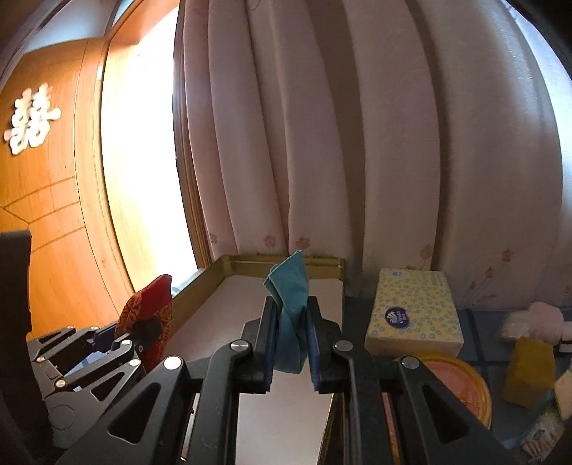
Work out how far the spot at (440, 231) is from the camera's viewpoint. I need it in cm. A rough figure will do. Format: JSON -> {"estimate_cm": 22}
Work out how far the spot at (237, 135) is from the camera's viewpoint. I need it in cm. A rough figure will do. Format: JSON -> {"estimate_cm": 26}
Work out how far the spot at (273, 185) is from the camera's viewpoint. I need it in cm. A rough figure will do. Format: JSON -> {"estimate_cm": 30}
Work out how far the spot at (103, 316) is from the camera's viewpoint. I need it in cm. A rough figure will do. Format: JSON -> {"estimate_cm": 79}
